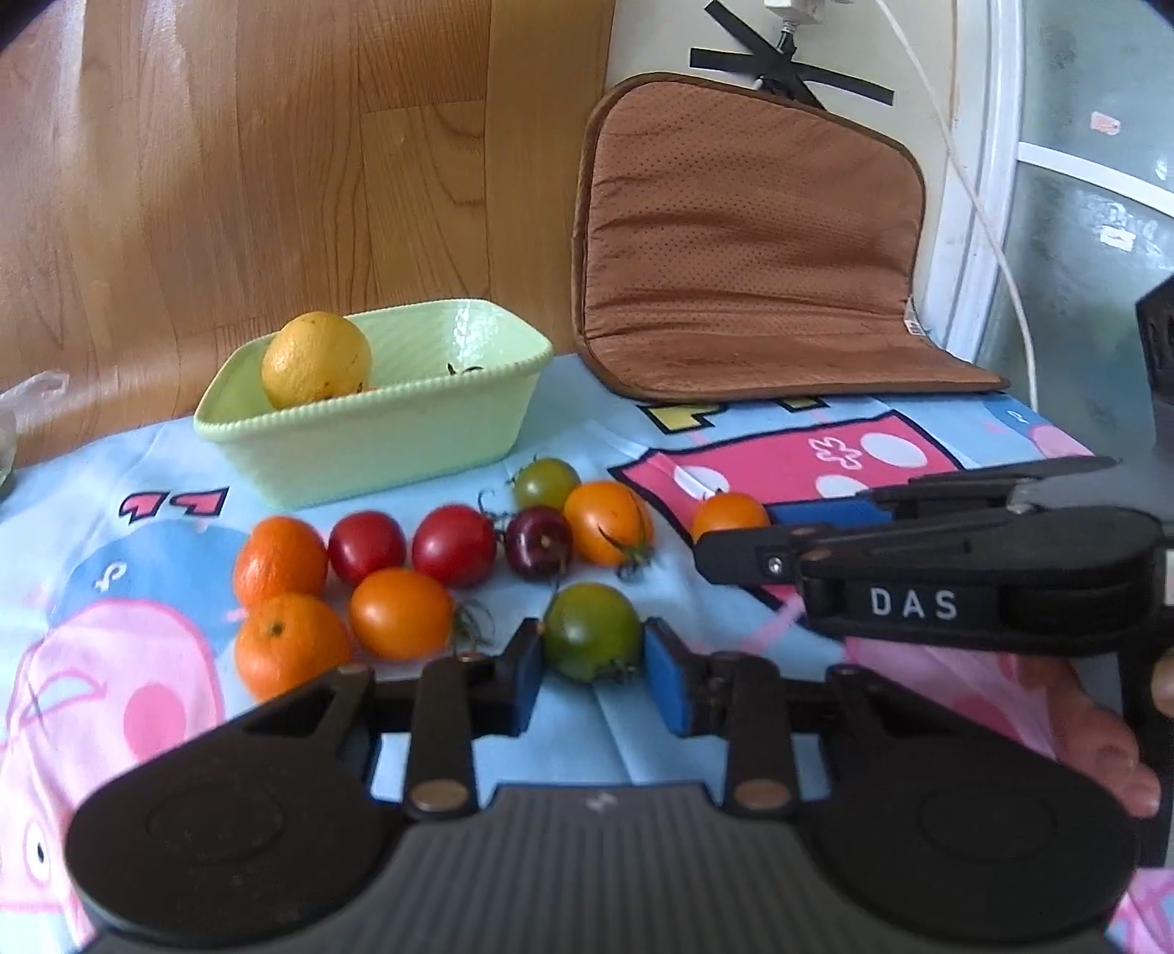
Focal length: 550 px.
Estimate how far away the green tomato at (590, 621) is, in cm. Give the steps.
Actual span ≈ 2.8 cm
Edges: (585, 582), (599, 680)
Span in pixels = √((599 − 585)² + (680 − 582)²) = 99 px
Depth = focal length × actual span / span in pixels = 550 × 2.8 / 99 = 15.6 cm
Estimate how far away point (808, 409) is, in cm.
31.5
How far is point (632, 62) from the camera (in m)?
0.315
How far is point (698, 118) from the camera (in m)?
0.340
